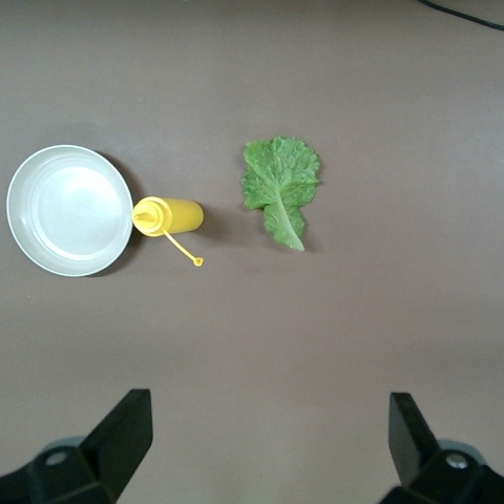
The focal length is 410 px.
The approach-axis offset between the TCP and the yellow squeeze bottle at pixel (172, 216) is 339 mm.
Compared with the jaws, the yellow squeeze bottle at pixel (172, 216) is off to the left.
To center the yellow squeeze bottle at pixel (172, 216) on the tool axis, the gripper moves 141 mm left and 66 mm up.
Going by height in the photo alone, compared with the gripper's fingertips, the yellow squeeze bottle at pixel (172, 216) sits higher.
